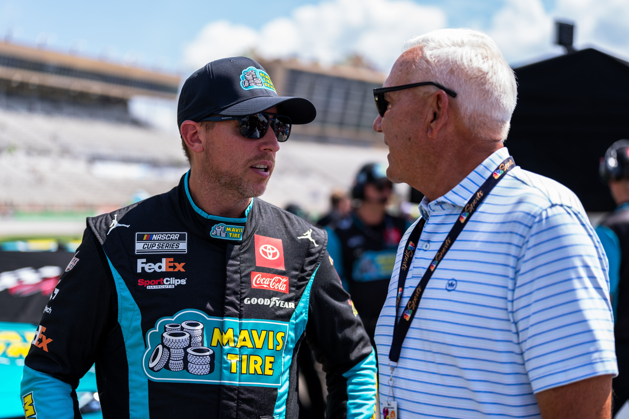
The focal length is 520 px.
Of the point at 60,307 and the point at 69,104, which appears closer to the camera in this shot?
the point at 60,307

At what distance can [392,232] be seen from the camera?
12.7 ft

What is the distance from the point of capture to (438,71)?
1.36 metres

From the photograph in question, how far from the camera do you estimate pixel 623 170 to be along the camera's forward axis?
114 inches

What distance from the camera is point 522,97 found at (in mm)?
3062

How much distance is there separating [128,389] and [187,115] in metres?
0.95

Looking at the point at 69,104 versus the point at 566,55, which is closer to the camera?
the point at 566,55

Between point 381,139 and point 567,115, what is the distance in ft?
179

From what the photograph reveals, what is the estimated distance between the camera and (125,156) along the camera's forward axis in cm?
3412

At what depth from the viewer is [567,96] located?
311 cm

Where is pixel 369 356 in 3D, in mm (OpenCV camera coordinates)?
(202, 545, 1911)

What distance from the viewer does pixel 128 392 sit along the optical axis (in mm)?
1605

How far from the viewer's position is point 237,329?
5.48ft

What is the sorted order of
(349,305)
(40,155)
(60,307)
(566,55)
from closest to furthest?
1. (60,307)
2. (349,305)
3. (566,55)
4. (40,155)

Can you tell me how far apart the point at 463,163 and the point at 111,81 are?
47077 millimetres

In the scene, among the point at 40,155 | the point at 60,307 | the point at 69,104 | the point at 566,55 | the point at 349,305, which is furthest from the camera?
the point at 69,104

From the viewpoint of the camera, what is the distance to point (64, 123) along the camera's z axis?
123 feet

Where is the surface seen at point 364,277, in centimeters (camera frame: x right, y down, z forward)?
(35, 48, 364)

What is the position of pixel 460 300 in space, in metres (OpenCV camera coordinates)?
(0.34, 0.21, 1.21)

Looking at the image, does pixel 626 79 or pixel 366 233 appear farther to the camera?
pixel 366 233

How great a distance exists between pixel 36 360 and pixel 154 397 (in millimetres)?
388

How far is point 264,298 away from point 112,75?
46669 millimetres

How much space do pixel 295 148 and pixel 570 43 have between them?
147ft
